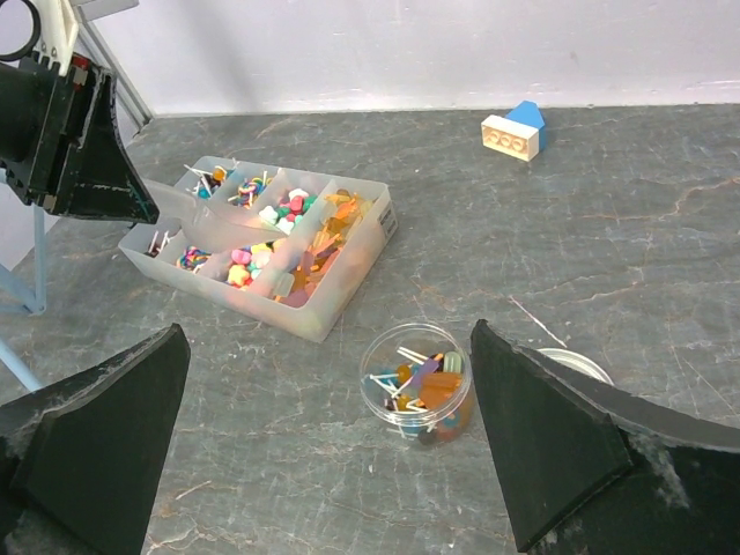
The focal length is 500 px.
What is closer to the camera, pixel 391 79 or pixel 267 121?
pixel 391 79

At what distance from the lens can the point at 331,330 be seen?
19.14 inches

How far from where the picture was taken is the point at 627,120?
0.57 metres

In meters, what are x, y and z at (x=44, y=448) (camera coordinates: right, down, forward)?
(-0.049, 0.026, 0.072)

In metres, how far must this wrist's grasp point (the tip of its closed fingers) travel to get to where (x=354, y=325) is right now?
0.34

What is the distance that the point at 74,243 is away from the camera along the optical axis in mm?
701

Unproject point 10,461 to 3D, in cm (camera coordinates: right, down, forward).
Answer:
(-4.9, 2.5, 6.4)

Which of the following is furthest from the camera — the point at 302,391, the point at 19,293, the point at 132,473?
the point at 19,293

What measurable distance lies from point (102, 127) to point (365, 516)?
0.33m

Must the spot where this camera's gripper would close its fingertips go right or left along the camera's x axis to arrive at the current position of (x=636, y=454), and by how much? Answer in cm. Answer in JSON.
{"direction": "right", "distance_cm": 4.9}

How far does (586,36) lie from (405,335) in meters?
0.40

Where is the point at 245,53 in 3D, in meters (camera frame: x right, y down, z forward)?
(-0.192, -0.344, 0.755)

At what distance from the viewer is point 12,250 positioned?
76.5 cm

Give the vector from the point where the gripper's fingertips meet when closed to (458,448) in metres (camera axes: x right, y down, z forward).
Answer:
(0.079, 0.113, 0.236)

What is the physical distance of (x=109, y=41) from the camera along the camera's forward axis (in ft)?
2.75

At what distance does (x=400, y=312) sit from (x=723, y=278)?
10.43 inches

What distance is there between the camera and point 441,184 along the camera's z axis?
581mm

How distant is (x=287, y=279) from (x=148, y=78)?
605 mm

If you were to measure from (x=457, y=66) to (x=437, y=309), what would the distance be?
1.173ft

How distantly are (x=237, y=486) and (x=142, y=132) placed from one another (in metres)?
0.71

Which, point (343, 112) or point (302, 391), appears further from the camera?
point (343, 112)

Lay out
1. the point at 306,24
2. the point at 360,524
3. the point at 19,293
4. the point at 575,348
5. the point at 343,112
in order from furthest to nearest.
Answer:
1. the point at 343,112
2. the point at 306,24
3. the point at 19,293
4. the point at 575,348
5. the point at 360,524

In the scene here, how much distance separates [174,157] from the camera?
0.78m

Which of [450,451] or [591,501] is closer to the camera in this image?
[591,501]

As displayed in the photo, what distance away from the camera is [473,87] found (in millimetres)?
668

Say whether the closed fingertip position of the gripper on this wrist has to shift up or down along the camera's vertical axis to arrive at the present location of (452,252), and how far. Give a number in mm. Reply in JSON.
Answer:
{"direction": "up", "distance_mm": 42}

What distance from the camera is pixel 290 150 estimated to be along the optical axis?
0.71 m
